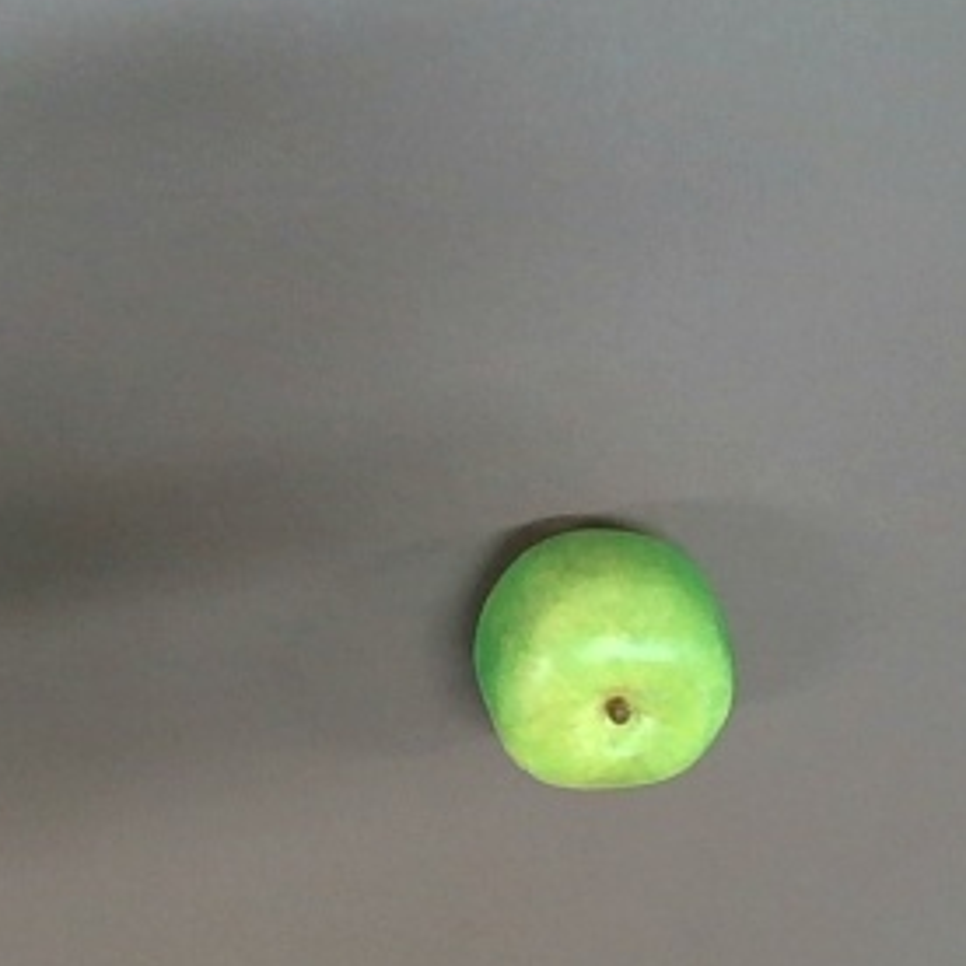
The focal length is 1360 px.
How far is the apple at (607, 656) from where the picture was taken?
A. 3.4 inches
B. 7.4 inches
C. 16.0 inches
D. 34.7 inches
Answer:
C. 16.0 inches
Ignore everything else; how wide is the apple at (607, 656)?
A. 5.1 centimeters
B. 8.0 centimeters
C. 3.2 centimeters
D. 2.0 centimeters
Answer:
B. 8.0 centimeters
